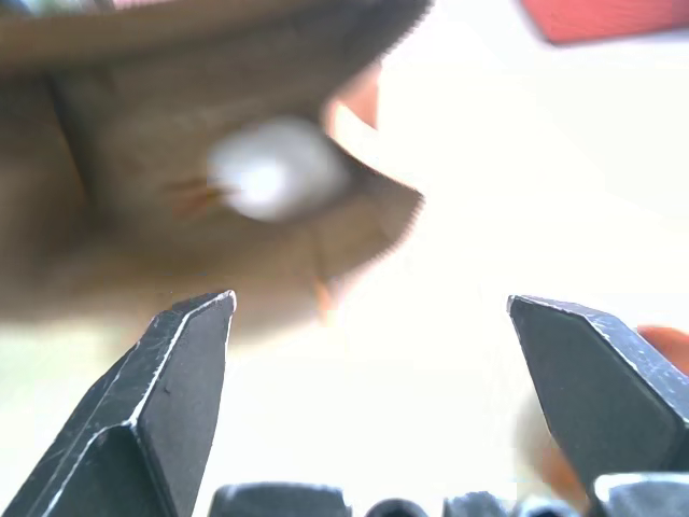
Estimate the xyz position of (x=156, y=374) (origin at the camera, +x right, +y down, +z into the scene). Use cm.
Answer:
(-2.8, 1.8, 6.4)

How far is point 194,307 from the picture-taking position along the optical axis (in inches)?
3.23

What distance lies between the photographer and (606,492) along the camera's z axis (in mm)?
52

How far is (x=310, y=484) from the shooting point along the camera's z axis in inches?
2.14

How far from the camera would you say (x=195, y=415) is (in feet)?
0.242

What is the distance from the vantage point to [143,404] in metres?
0.059

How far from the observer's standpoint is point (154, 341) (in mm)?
71

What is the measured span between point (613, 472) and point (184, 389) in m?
0.071

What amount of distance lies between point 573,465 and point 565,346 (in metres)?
0.021

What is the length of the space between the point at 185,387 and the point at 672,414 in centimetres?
7.3

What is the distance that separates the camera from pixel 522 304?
97mm

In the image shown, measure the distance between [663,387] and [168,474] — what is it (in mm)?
74

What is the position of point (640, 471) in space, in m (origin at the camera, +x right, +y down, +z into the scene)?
(0.044, 0.032, 0.062)

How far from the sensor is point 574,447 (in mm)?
77

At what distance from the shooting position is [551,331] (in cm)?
8.5

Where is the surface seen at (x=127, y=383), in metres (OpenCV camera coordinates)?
(-0.031, 0.019, 0.063)

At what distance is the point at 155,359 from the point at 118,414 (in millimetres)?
11

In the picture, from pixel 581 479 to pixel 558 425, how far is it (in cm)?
1.1
